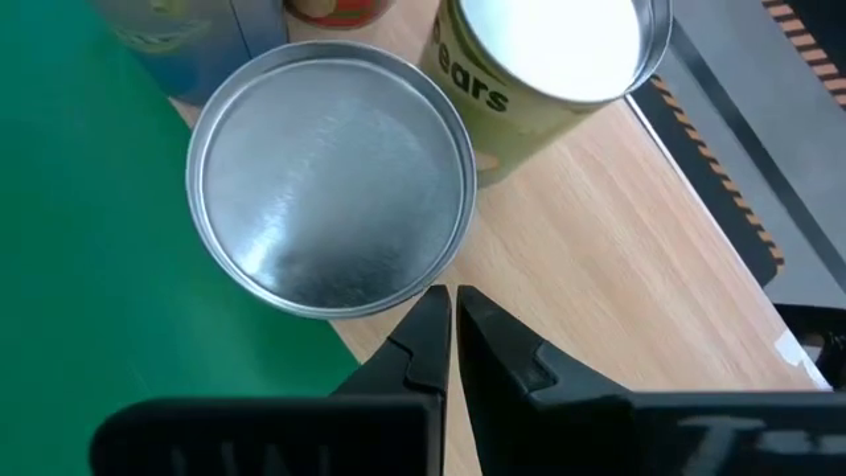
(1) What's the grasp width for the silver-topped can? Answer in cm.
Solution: 7.2 centimetres
